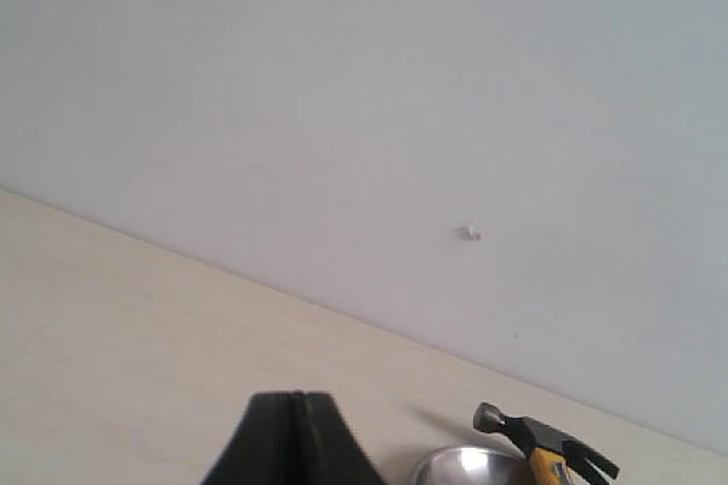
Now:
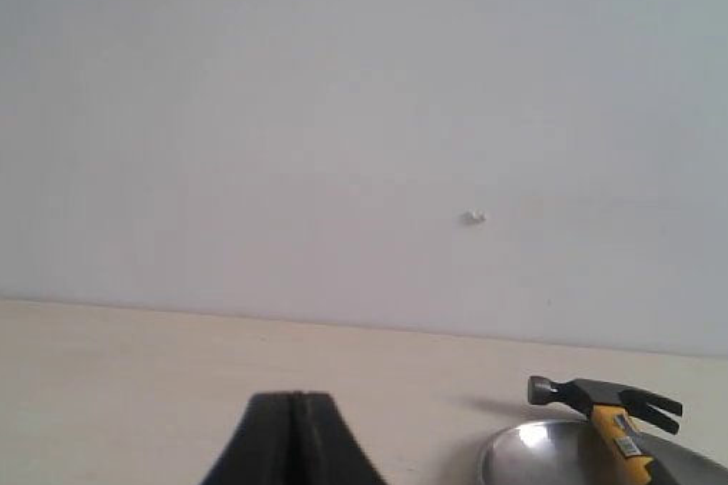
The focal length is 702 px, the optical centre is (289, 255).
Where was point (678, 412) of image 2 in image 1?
[613, 475]
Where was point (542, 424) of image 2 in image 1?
[484, 452]
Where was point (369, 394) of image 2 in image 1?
[322, 377]
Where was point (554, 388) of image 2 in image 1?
[502, 420]
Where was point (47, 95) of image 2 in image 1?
out of view
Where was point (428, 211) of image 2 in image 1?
[428, 214]
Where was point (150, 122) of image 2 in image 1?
[178, 45]
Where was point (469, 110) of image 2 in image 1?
[499, 127]
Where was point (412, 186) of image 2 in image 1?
[420, 186]
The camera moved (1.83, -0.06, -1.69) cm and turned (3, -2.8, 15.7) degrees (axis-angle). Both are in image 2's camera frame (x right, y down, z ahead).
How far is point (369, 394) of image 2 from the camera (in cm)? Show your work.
In image 1: (322, 377)
Lens distortion: small
Corrected for the turn = (322, 377) rotated by (-3, 2.8, -15.7) degrees = (394, 397)
Shift in x = 394 − 369 = 25 px
Pixels from centre = 394 − 289 = 105 px
Depth = (focal length × move right − pixels from centre × move ahead) / shift = (702 × 1.83 − 105 × (-1.69)) / 25 = (1284.66 − (-177.45)) / 25 = 1462.11 / 25 = 58.5 cm
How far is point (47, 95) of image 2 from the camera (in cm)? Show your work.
In image 1: out of view, so can't triangulate
Estimated depth ≈ 64.8 cm
